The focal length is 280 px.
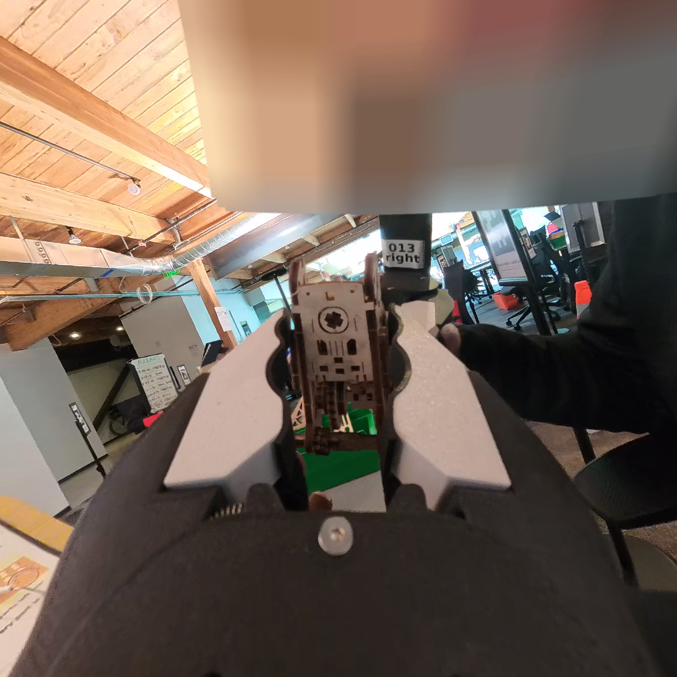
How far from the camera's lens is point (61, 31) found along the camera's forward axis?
189.1 centimetres

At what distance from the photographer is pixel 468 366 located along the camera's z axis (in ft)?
0.972

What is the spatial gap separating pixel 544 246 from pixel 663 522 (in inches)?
102.64

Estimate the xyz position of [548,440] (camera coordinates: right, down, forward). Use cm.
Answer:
(109.6, 53.1, 148.3)

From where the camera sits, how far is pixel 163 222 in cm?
446.1

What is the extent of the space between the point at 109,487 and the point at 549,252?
2.889m

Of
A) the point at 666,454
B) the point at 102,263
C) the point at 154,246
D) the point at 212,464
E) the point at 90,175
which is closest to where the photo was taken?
the point at 212,464

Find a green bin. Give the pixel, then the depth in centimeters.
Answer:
(362, 421), 66.3 centimeters

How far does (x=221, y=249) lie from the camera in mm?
4966

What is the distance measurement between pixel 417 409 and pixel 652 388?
0.347m

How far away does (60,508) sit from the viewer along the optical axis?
3.610 m

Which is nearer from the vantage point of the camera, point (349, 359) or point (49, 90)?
point (349, 359)

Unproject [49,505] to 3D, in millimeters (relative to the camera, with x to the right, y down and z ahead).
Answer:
(-3581, 2069, 3520)

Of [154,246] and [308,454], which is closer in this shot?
[308,454]

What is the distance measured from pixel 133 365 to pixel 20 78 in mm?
2049

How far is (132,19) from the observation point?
1.987m

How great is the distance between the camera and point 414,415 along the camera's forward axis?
7.6cm

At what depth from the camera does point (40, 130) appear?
8.009 feet
